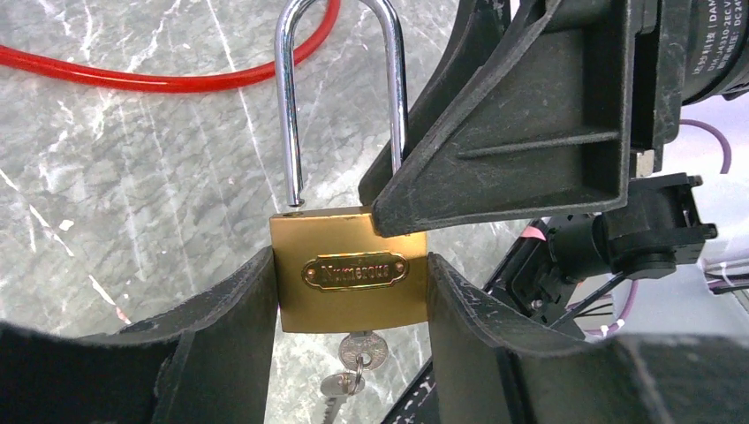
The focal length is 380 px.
[request] The gripper's maximum opening is 0.8 cm. Is the key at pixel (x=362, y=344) narrow enough to go between the fingers?
[reply] No.
[request] So if the padlock at pixel (x=350, y=271) were to go to where the steel shackle at pixel (x=398, y=90) is, what's that move in the camera's left/right, up/down and forward/back? Measure in cm.
[reply] Right by 1.7 cm, up by 6.2 cm, back by 1.0 cm.
[request] Camera directions only: what left/right, up/down and forward/back move takes the key at pixel (x=362, y=344) to the padlock at pixel (x=350, y=271)? Measure in cm.
[reply] Left by 0.4 cm, up by 3.1 cm, back by 1.3 cm.
